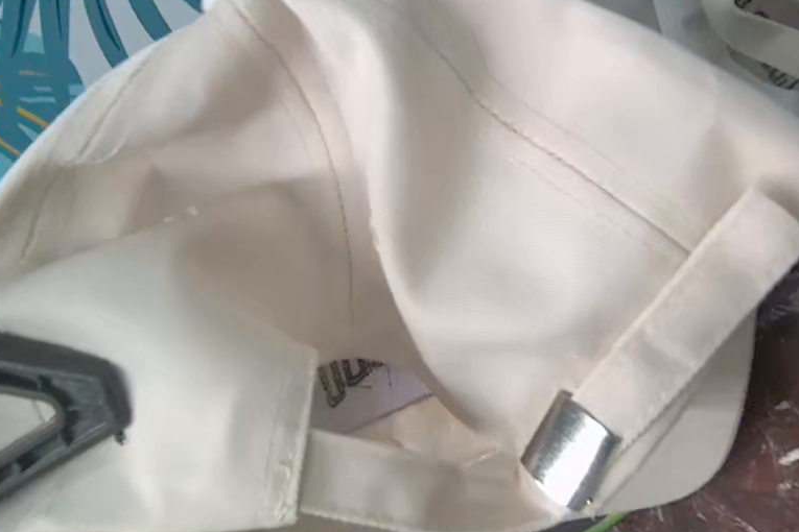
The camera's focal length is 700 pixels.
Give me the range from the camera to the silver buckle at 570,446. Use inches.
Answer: 6.5 in, roughly.
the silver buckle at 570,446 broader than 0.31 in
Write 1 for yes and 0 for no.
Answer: 1
